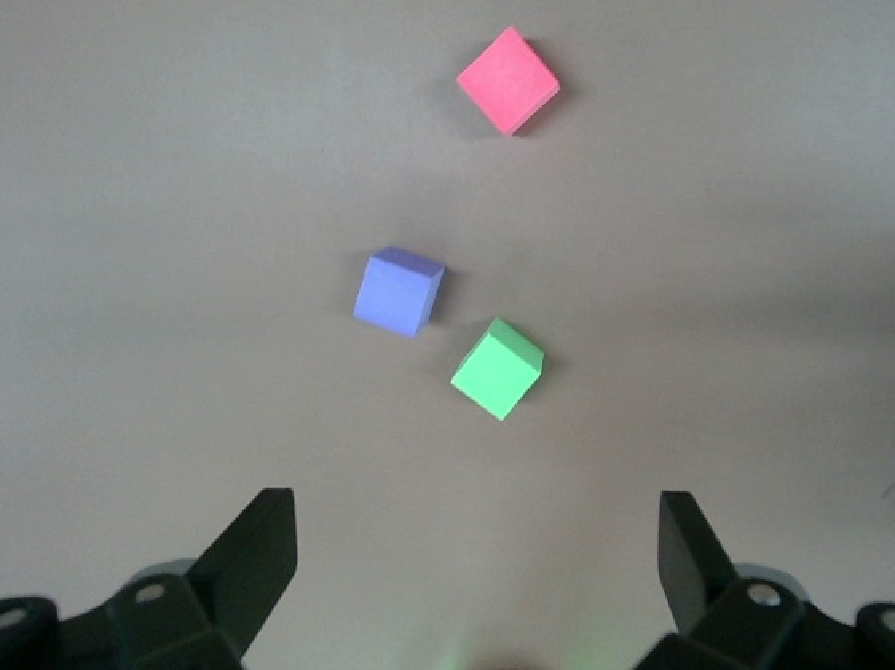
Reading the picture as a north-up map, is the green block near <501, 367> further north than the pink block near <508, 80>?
no
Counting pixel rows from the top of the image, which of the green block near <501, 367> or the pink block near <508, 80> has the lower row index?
the pink block
